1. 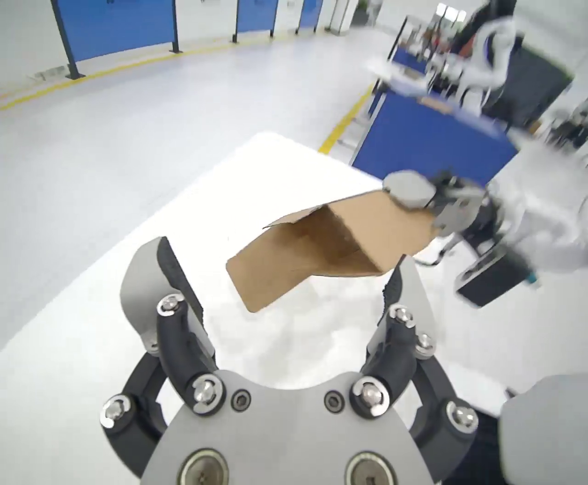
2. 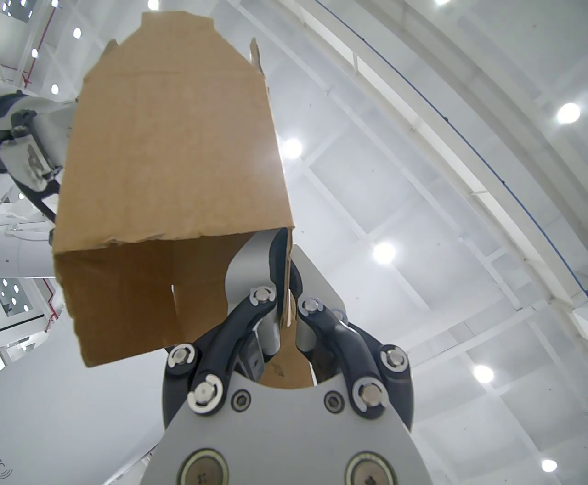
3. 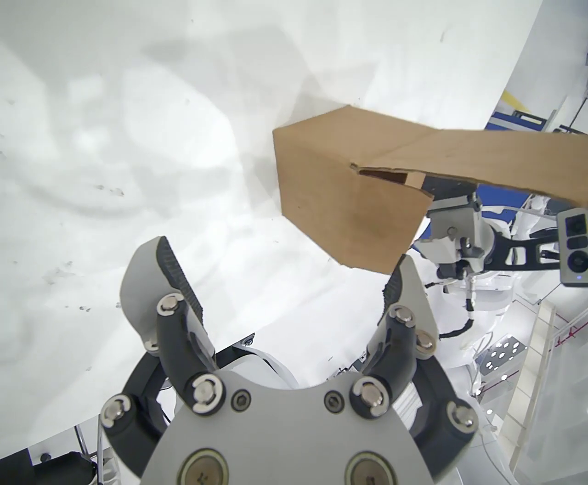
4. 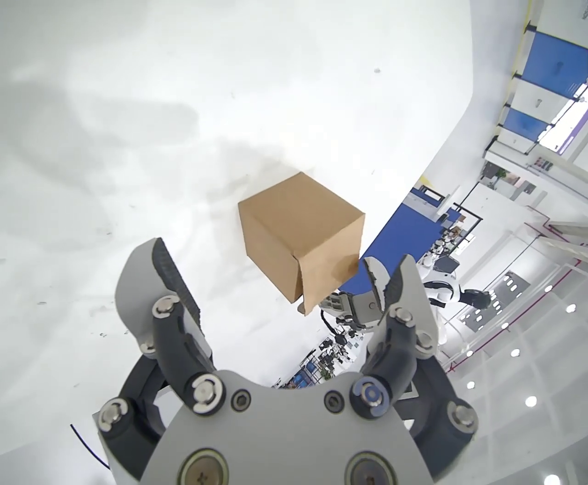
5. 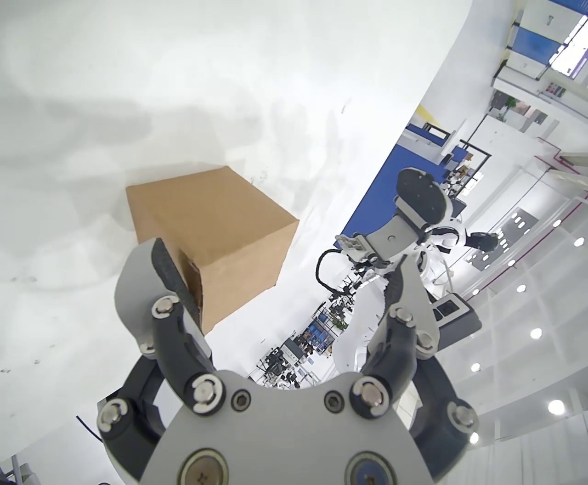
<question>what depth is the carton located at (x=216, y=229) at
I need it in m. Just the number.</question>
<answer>0.128</answer>
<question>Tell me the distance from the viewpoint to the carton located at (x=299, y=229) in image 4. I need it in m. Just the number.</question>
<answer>0.179</answer>
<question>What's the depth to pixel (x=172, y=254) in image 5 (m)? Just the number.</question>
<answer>0.124</answer>
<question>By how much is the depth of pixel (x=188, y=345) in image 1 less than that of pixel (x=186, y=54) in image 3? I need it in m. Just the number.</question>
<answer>0.030</answer>
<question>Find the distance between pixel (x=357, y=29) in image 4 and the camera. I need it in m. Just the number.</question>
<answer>0.159</answer>
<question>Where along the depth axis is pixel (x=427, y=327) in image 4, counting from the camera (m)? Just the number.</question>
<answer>0.085</answer>
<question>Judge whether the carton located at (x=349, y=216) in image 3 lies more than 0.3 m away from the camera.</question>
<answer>No.</answer>
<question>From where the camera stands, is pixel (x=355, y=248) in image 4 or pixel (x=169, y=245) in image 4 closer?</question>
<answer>pixel (x=169, y=245) in image 4</answer>
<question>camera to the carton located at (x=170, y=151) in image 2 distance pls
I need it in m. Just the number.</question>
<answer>0.107</answer>
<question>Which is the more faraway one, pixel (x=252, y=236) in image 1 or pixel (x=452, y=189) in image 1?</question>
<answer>pixel (x=252, y=236) in image 1</answer>
